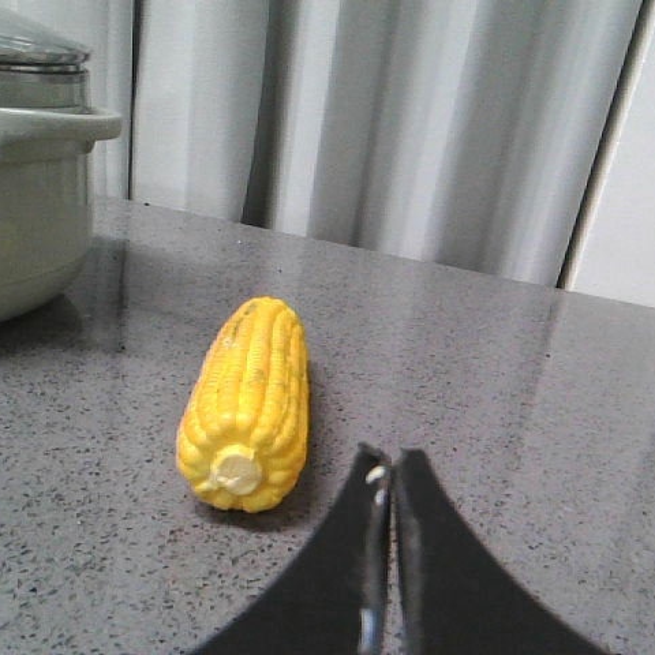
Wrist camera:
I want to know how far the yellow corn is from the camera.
Maybe 24.2 cm.
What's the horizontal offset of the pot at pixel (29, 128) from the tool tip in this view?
16.1 cm to the left, more or less.
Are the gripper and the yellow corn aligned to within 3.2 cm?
No.
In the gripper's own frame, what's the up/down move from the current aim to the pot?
You need 4.2 cm up.
